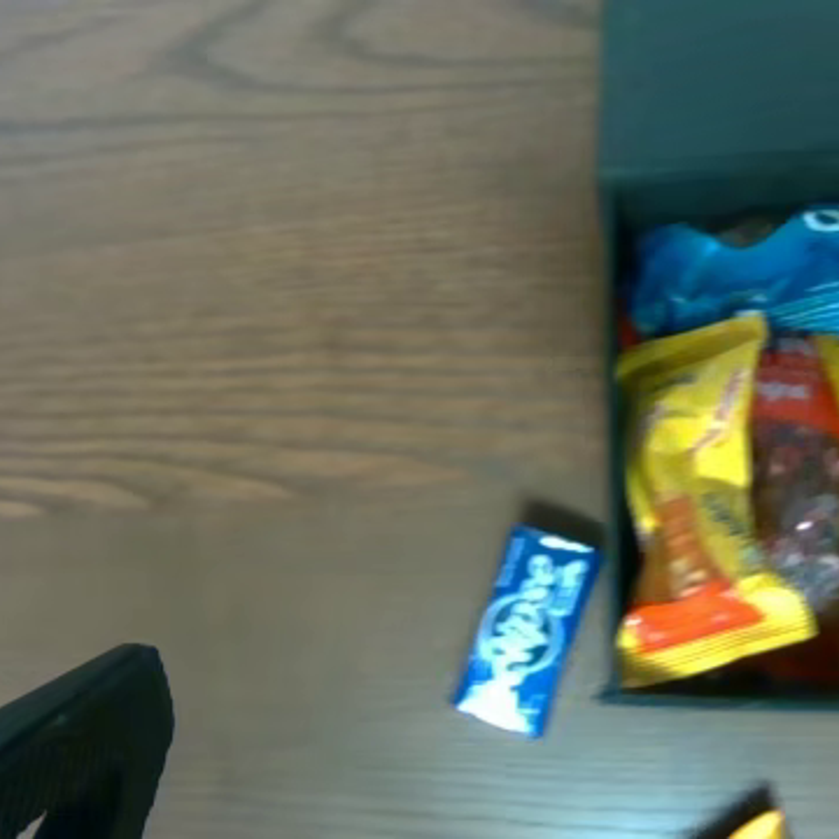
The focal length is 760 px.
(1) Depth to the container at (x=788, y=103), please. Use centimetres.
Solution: 27.7 cm
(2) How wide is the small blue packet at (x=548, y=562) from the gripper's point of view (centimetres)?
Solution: 3.6 cm
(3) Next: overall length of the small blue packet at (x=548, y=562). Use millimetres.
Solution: 77 mm
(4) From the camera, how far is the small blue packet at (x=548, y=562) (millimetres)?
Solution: 303 mm
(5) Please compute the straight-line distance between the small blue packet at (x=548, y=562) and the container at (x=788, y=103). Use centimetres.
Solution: 19.6 cm
